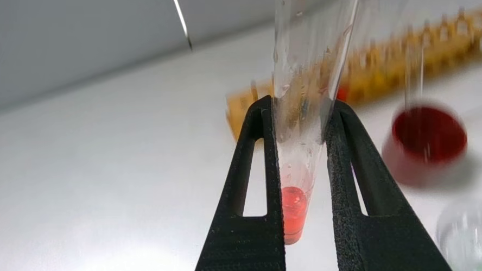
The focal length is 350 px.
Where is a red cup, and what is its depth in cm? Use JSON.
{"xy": [425, 146], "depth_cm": 44.0}
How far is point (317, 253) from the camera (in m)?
0.412
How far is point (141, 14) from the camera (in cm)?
52.7
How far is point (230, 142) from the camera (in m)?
0.498
